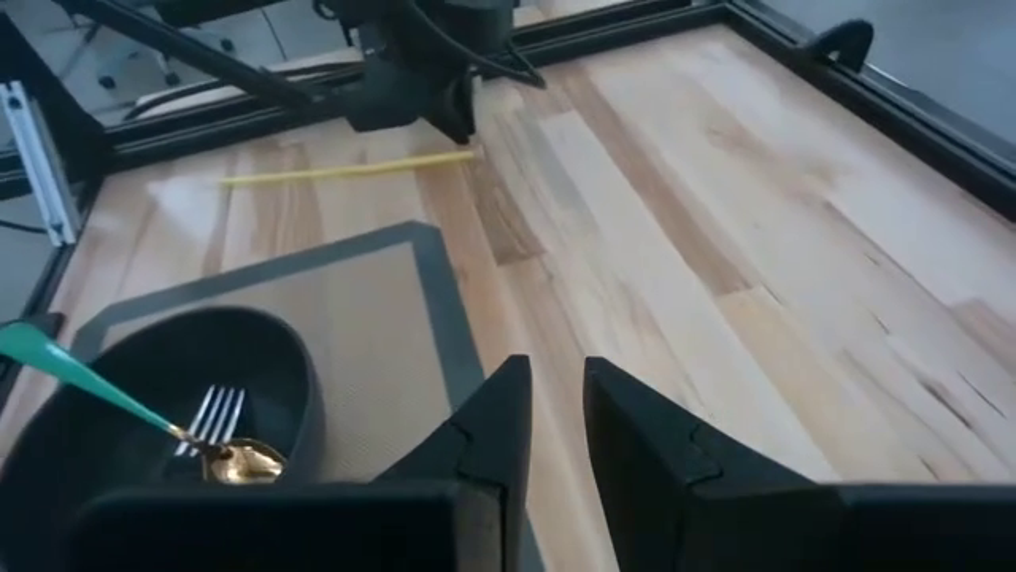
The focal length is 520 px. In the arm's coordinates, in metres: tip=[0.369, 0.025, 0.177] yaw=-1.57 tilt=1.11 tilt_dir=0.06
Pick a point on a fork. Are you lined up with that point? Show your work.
Fork: pixel (213, 426)
Where the gripper would land if lowered vertically: below the image
Gap right in the image ≈ -0.205 m
Gap up in the image ≈ 0.084 m
Image right, in the arm's axes = (cos(yaw), sin(yaw)) = (cos(-1.57), sin(-1.57)) = (0.001, -1.000)
Image up, in the arm's axes = (-sin(yaw), cos(yaw)) = (1.000, 0.001)
Move = gap right × image right + gap up × image up = -0.205 × (0.001, -1.000) + 0.084 × (1.000, 0.001) = (0.084, 0.205) m
New position = tip + move = (0.369, 0.025) + (0.084, 0.205) = (0.453, 0.230) m
Distance to move = √(0.084² + 0.205²) = 0.222 m
Lined up (within 0.02 m)? 0.222 ≥ 0.02, so no
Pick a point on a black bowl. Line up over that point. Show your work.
Black bowl: pixel (89, 452)
Where the gripper would land if lowered vertically: below the image
Gap right in the image ≈ -0.252 m
Gap up in the image ≈ 0.060 m
Image right, in the arm's axes = (cos(yaw), sin(yaw)) = (cos(-1.57), sin(-1.57)) = (0.001, -1.000)
Image up, in the arm's axes = (-sin(yaw), cos(yaw)) = (1.000, 0.001)
Move = gap right × image right + gap up × image up = -0.252 × (0.001, -1.000) + 0.060 × (1.000, 0.001) = (0.060, 0.252) m
New position = tip + move = (0.369, 0.025) + (0.060, 0.252) = (0.429, 0.277) m
Distance to move = √(0.060² + 0.252²) = 0.259 m
Lined up already (within 0.02 m)? 0.259 ≥ 0.02, so no
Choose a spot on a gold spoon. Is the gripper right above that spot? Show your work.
Gold spoon: pixel (242, 461)
Where the gripper would land if lowered vertically: below the image
Gap right in the image ≈ -0.178 m
Gap up in the image ≈ 0.061 m
Image right, in the arm's axes = (cos(yaw), sin(yaw)) = (cos(-1.57), sin(-1.57)) = (0.001, -1.000)
Image up, in the arm's axes = (-sin(yaw), cos(yaw)) = (1.000, 0.001)
Move = gap right × image right + gap up × image up = -0.178 × (0.001, -1.000) + 0.061 × (1.000, 0.001) = (0.061, 0.178) m
New position = tip + move = (0.369, 0.025) + (0.061, 0.178) = (0.430, 0.203) m
Distance to move = √(0.061² + 0.178²) = 0.188 m
Lined up (within 0.02 m)? 0.188 ≥ 0.02, so no
